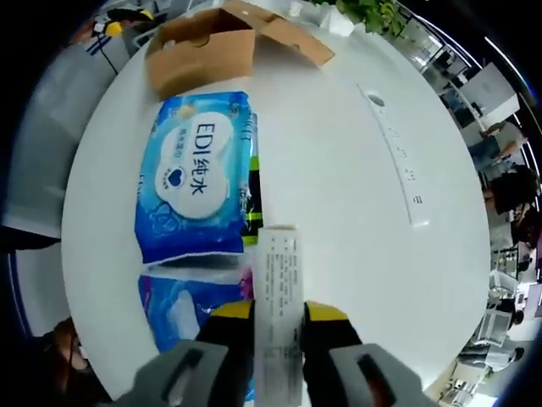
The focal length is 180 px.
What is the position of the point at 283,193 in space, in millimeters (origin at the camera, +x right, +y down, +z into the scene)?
(5, -26, 186)

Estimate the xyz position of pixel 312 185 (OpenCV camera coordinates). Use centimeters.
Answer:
(3.8, -3.7, 19.4)

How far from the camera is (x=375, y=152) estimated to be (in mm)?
224

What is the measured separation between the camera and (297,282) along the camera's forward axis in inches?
3.54

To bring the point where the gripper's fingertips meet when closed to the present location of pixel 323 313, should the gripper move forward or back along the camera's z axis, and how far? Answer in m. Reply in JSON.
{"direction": "back", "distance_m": 0.042}

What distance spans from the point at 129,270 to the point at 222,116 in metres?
0.19

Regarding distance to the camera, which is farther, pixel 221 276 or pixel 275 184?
pixel 275 184

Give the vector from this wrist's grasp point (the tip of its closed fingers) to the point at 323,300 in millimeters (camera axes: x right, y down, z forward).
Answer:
(35, 31, 43)

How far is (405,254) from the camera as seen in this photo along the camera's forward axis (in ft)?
0.66

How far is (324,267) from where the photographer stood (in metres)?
0.18

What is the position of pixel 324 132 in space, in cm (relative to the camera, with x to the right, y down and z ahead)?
(6.1, -11.5, 21.4)

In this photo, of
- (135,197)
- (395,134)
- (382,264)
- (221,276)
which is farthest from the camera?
(395,134)

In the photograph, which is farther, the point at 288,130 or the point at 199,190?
the point at 288,130

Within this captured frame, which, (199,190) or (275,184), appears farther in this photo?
(275,184)

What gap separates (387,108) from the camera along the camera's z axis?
0.859ft

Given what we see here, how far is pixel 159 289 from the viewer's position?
10.0 centimetres

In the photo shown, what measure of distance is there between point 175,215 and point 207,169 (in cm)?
4.9

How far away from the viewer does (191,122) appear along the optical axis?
0.478 feet

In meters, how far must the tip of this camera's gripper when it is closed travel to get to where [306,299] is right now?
0.05

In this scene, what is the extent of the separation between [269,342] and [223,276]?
60 mm

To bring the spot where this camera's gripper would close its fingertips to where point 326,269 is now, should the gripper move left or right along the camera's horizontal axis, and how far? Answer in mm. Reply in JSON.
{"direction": "right", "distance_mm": 38}

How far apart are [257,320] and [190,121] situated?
0.599ft

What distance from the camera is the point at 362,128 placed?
231mm

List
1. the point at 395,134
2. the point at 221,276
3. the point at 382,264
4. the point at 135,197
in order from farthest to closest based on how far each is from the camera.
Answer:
the point at 395,134 > the point at 382,264 > the point at 135,197 > the point at 221,276

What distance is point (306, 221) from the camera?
0.605 ft

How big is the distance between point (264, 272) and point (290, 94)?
25.1 cm

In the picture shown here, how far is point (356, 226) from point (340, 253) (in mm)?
38
